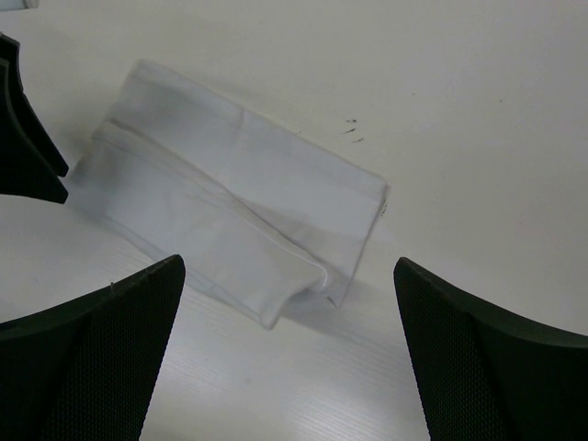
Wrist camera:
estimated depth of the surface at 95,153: 0.38 meters
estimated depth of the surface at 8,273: 0.38 meters
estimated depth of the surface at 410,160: 0.38 meters
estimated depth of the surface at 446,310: 0.10 meters
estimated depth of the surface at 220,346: 0.37 meters
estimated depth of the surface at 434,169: 0.38 meters
